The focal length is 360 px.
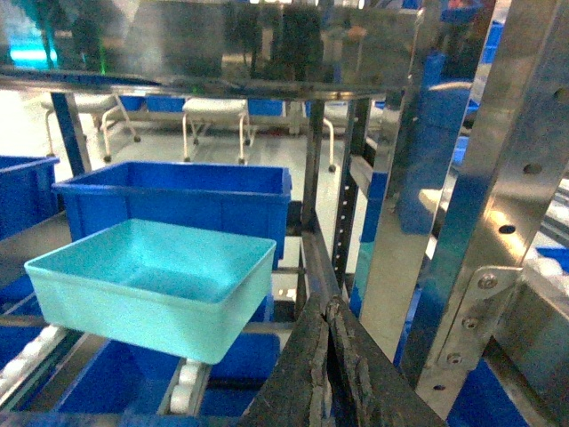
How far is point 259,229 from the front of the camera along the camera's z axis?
77.9 centimetres

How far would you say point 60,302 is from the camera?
0.528m

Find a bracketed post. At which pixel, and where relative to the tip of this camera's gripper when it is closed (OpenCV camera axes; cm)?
(480, 232), offset (13.9, -1.3, 17.5)

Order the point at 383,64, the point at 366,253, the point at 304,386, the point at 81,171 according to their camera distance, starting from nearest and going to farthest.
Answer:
1. the point at 304,386
2. the point at 383,64
3. the point at 366,253
4. the point at 81,171

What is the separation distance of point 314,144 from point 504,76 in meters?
0.562

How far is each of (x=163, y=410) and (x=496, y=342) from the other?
38.5 cm

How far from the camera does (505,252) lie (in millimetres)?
285

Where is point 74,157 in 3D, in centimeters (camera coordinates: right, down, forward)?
(-61.0, -17.5, 99.3)

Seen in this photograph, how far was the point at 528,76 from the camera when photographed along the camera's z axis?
0.726ft

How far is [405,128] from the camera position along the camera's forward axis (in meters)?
0.203

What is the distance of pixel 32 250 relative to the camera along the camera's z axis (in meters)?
0.810

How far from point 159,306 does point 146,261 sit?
311 mm

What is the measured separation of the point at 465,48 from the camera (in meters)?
0.181

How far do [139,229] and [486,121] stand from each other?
0.675 m

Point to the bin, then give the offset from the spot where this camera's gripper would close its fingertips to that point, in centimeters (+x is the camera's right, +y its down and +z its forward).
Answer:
(151, 275), offset (-29.5, 9.0, 62.4)

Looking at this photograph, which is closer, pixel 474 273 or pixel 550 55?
pixel 550 55

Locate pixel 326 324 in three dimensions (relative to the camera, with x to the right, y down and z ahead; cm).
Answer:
(0.9, 2.7, 9.1)

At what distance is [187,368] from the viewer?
49.2 cm
